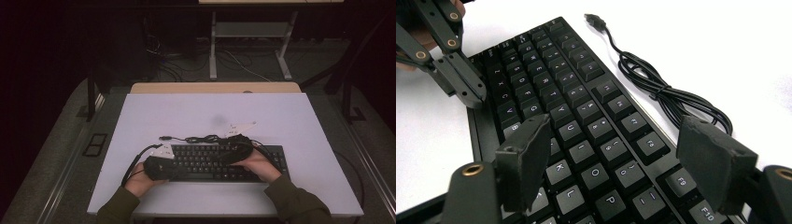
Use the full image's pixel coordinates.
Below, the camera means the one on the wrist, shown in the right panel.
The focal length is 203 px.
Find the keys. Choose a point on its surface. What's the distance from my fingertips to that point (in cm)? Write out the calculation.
Where the fingertips would meet: pixel (609, 127), depth ≈ 11.2 cm
Keys: pixel (571, 129), depth ≈ 14.6 cm
Forward = object depth − fingertip depth = 14.6 − 11.2 = 3.4 cm
Right of the fingertips ≈ -2.5 cm
Down from the fingertips ≈ 0.4 cm
Distance = √(forward² + right² + down²) = √(3.4² + (-2.5)² + 0.4²) = 4.2 cm
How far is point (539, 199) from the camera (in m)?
0.122
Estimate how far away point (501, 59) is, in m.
0.215
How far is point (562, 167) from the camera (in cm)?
13.1
